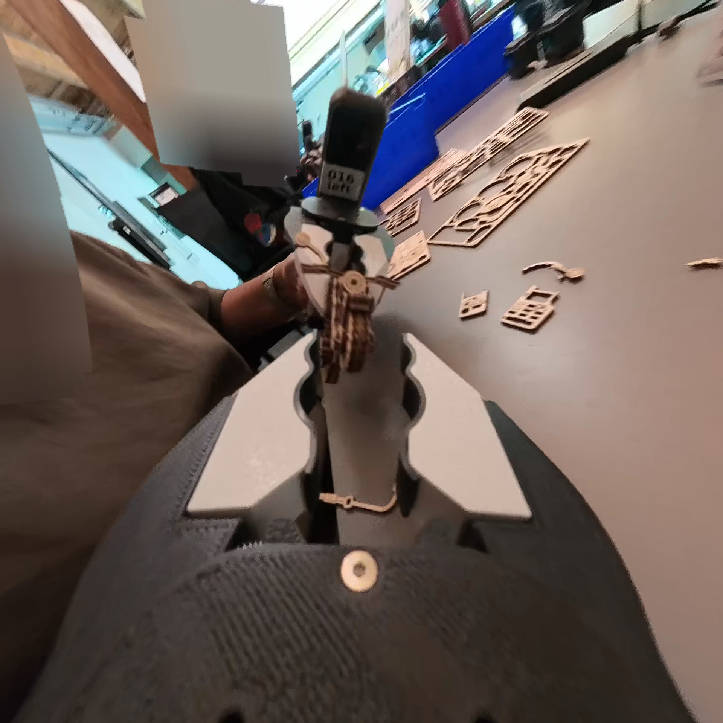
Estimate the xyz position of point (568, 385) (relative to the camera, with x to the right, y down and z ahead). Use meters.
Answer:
(0.112, 0.013, 0.165)

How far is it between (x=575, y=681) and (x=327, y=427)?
0.257m

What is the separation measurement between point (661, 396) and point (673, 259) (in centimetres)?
9.7

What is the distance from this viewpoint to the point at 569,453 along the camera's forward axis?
5.67 inches

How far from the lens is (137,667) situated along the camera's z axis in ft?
0.132

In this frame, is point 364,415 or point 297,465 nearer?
point 297,465

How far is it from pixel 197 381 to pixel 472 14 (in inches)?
209.72

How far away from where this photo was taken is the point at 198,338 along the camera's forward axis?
0.955 feet

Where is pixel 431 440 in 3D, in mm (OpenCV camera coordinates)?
(18, 20, 79)

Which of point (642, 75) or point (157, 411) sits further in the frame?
point (642, 75)

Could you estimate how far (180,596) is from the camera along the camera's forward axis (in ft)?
0.154

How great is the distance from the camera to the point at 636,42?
394 millimetres

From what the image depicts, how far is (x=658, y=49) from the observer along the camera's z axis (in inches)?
14.01

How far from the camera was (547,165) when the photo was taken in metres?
0.330

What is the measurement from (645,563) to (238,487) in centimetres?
14.1

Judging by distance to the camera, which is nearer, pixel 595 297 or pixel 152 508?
pixel 152 508

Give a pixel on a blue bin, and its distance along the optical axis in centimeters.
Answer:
(411, 117), 56.6 centimeters

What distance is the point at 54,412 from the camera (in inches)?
7.07
